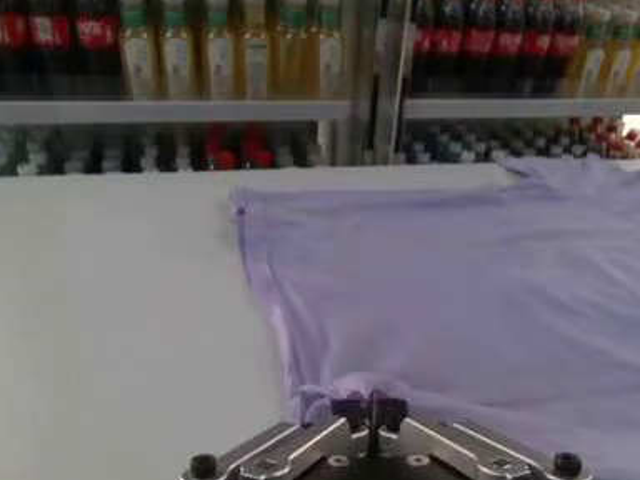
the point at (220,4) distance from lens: 1.0 m
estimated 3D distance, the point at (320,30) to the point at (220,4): 0.2 m
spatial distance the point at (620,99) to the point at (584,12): 0.2 m
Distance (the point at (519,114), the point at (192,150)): 0.7 m
